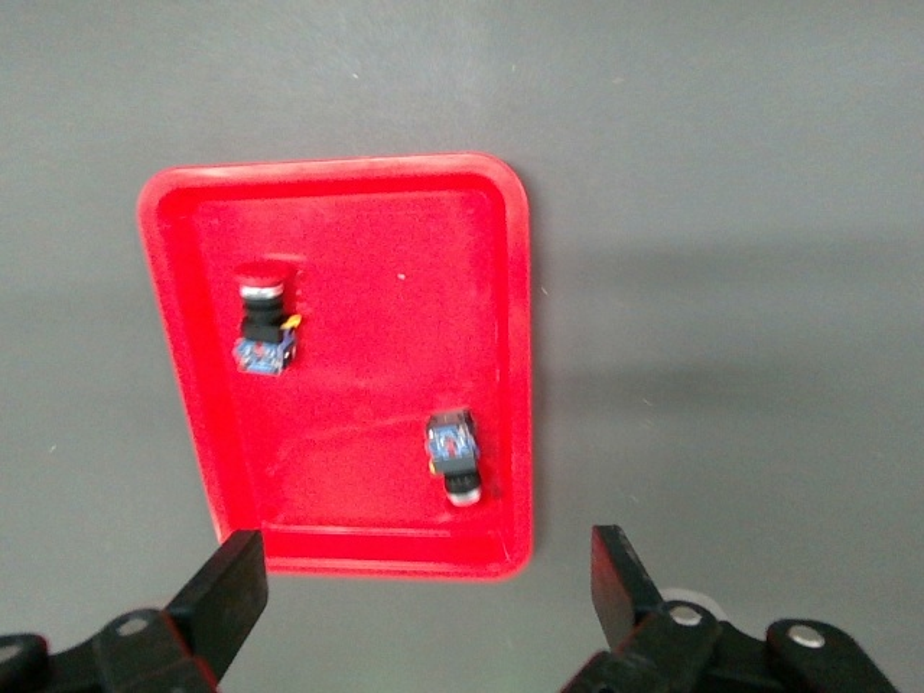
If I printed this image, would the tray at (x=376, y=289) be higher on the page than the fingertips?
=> yes
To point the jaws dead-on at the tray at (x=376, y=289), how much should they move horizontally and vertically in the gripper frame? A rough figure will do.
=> 6cm to the left; 9cm up
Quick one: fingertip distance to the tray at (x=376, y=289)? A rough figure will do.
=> 27cm
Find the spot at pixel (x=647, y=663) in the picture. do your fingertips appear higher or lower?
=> higher
